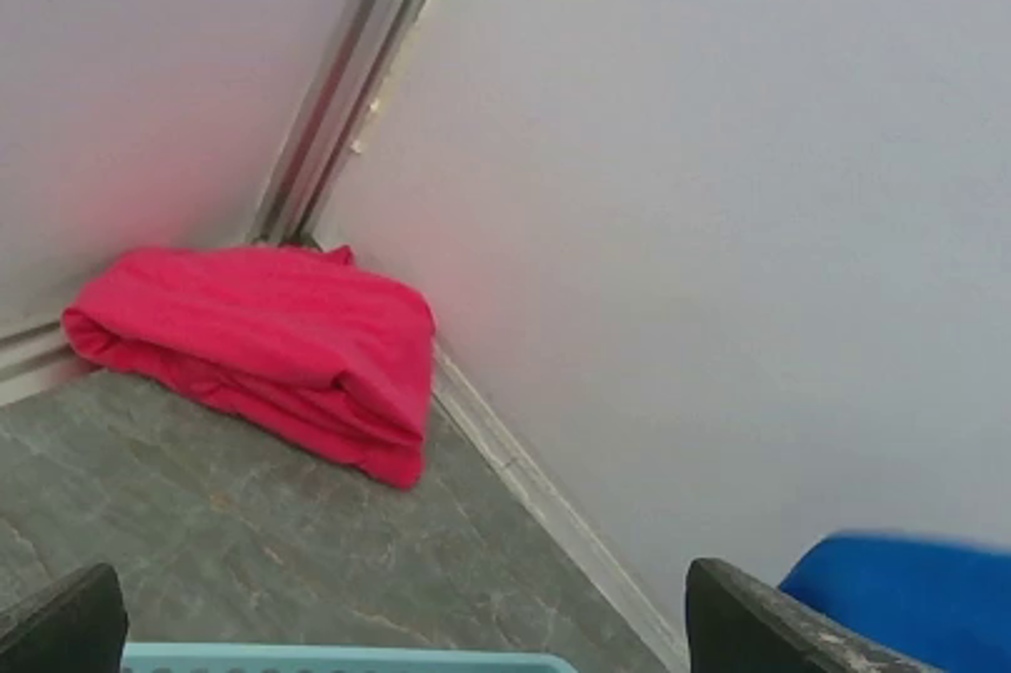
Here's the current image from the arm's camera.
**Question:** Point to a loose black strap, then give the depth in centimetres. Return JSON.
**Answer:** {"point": null, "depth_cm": null}

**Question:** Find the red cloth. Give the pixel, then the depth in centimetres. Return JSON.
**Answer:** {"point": [271, 341], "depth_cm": 53.8}

